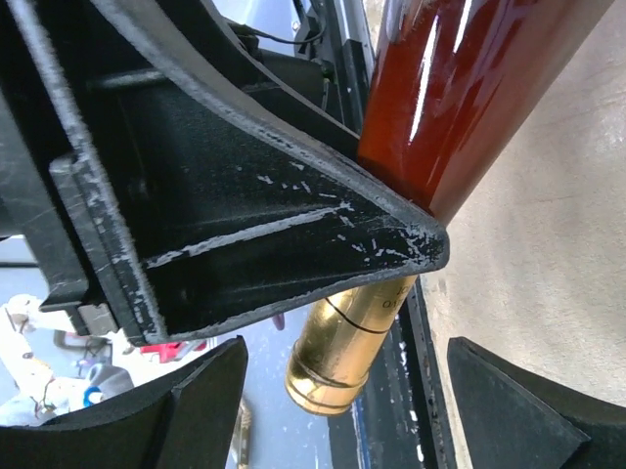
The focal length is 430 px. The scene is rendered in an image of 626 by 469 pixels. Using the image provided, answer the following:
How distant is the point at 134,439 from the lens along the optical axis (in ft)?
0.232

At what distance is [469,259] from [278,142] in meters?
0.147

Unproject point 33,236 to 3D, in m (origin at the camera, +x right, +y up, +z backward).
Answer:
(-0.063, -0.001, -0.102)

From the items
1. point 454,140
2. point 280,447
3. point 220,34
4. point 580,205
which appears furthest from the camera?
point 280,447

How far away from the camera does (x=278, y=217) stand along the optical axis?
107 millimetres

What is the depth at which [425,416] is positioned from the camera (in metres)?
0.238

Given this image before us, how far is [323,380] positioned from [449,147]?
80 millimetres

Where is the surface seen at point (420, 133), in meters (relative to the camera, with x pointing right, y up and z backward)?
(0.028, 0.026, -0.107)

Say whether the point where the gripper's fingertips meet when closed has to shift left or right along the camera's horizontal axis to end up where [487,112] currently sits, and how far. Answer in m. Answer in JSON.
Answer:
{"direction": "right", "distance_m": 0.032}

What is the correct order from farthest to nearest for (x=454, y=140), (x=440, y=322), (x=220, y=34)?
(x=440, y=322) > (x=220, y=34) > (x=454, y=140)

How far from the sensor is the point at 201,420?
0.101 m

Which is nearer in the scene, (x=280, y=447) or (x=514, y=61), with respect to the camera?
(x=514, y=61)

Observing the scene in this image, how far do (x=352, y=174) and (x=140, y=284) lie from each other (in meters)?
0.056

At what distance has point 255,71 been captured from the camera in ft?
0.440

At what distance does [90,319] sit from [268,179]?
5.4cm

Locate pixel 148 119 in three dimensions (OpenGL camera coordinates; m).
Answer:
(-0.036, 0.025, -0.098)

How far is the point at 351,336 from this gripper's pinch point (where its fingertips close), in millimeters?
19

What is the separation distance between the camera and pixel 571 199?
0.526 ft

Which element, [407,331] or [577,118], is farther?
[407,331]

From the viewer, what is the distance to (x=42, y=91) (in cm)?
9.4

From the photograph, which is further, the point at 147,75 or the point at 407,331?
the point at 407,331

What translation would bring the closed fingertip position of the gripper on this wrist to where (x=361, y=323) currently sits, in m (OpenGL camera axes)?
(0.003, 0.011, 0.019)

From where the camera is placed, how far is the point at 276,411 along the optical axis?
438 millimetres

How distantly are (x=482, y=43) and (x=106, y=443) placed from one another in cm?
10.7

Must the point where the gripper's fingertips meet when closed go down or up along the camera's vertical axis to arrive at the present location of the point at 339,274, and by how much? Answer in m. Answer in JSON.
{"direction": "up", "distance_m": 0.027}

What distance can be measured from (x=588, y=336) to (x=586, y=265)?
2.7 centimetres

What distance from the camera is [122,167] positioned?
0.096 m
